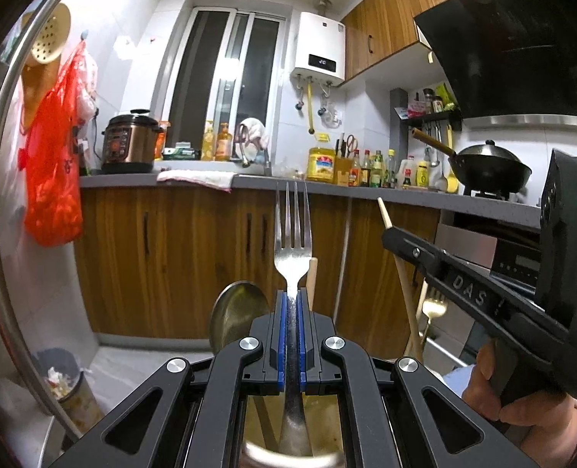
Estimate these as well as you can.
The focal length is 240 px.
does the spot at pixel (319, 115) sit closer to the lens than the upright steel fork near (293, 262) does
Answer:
no
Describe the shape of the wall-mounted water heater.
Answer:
A boxy rectangle with rounded corners
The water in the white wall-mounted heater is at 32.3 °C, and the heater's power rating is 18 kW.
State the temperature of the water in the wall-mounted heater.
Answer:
The water in the heater is at 32.3 °C.
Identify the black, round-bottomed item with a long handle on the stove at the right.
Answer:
It is a wok with a lid.
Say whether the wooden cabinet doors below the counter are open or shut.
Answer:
The wooden cabinet doors below the counter are shut.
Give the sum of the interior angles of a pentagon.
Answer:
The interior angles of a pentagon add up to 540 degrees.
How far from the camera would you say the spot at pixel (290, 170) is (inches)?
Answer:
52.4 inches
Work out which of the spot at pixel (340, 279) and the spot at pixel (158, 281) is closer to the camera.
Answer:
the spot at pixel (158, 281)
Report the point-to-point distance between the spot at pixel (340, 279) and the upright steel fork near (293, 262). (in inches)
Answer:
38.7 inches
